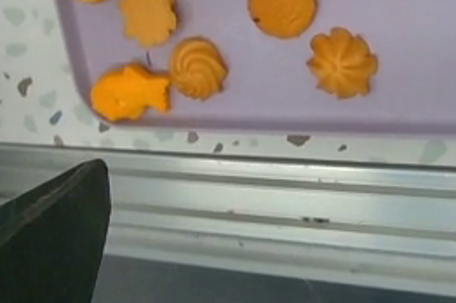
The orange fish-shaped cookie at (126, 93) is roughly 3.6cm across.
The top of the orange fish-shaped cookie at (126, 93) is 1.8cm above the table.
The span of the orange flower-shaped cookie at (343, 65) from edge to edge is 4.1cm.
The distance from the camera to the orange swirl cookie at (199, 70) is 43.7cm.
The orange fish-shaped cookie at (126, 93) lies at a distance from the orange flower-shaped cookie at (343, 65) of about 15.5cm.
